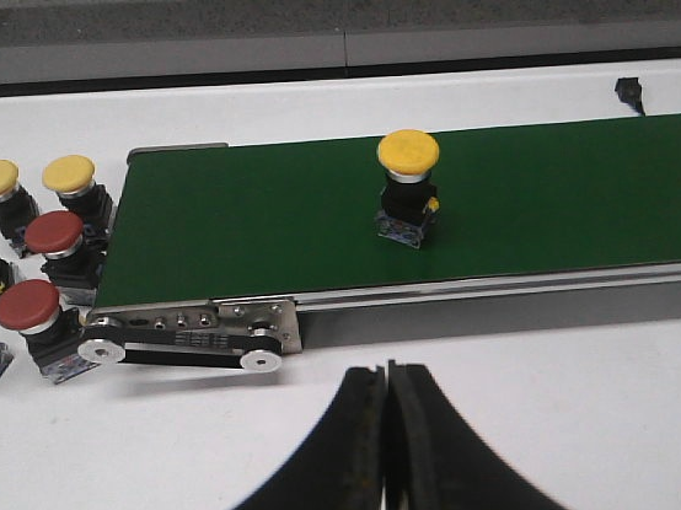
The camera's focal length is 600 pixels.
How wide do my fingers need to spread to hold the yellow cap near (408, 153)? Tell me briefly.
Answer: The yellow cap near (408, 153) has a width of 36mm.
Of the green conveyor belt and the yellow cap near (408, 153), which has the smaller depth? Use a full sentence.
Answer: Between the green conveyor belt and the yellow cap near (408, 153), the one that comes first in depth is the yellow cap.
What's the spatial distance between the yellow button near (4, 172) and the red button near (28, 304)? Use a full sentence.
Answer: The yellow button near (4, 172) and the red button near (28, 304) sit about 136mm from each other.
